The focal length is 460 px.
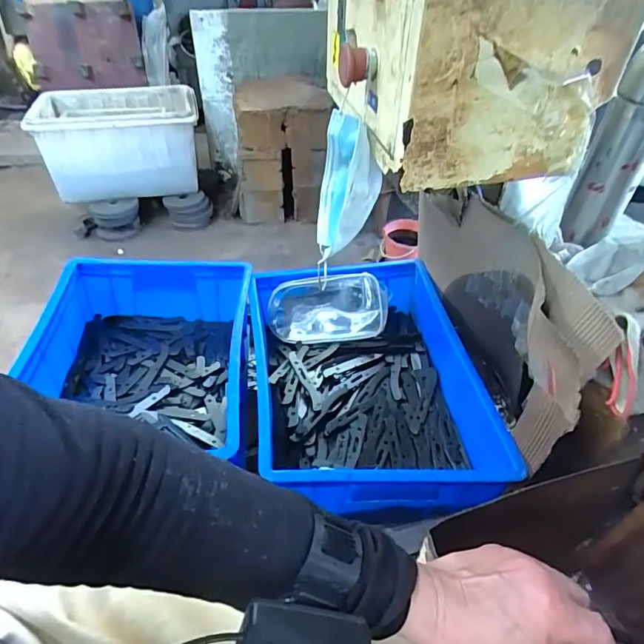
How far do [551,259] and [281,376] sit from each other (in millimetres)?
404

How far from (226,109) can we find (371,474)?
6.824 ft

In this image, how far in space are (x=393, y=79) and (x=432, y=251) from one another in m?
0.353

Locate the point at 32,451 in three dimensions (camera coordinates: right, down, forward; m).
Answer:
(-0.129, 0.058, 0.207)

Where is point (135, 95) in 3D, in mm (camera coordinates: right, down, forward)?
(-822, -998, 2044)

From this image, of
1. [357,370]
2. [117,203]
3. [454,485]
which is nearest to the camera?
[454,485]

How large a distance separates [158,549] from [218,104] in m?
2.275

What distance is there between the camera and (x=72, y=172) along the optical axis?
1946mm

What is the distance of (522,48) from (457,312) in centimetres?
41.3

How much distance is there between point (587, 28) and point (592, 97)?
0.200ft

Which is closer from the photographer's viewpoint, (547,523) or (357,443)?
(547,523)

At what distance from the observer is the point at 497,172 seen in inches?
18.02

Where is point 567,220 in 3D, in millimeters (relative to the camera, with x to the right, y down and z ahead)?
(311, -129, 589)

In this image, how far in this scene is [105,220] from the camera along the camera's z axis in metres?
2.111

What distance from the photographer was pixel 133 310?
33.12 inches

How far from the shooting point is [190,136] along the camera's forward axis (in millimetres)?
2023

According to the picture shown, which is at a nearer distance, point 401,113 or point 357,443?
point 401,113

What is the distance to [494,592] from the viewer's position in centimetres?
30.4

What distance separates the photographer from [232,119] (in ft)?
7.101

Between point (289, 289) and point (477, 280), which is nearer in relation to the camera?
point (477, 280)

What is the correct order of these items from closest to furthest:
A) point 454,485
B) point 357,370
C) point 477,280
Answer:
point 454,485, point 477,280, point 357,370

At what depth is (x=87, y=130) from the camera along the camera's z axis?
6.086ft

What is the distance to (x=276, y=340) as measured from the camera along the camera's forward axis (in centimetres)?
79.0
